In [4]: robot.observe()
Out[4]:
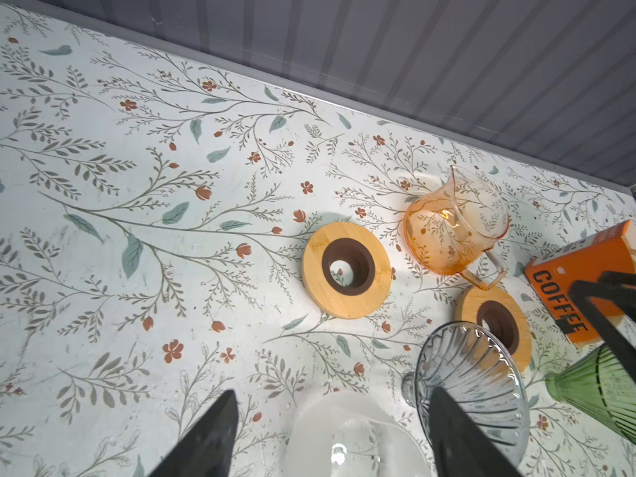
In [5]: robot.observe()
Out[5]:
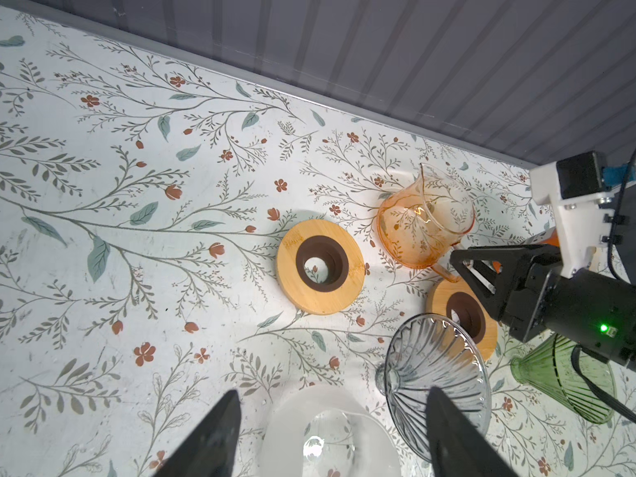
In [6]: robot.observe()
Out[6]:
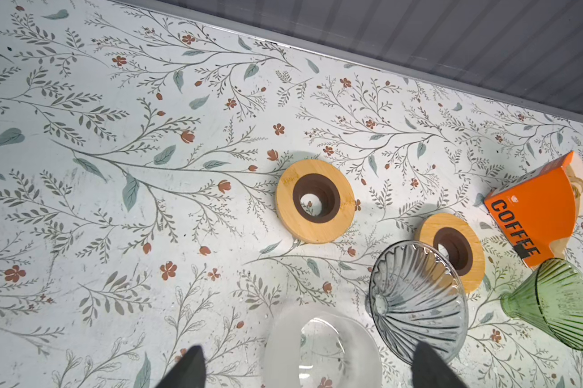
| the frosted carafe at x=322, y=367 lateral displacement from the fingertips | 18 mm to the right |
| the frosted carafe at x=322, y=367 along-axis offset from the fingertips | 146 mm |
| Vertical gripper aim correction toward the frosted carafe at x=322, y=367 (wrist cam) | down |
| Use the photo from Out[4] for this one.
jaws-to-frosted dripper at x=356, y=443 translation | 24 mm to the right, 182 mm down and 92 mm forward |
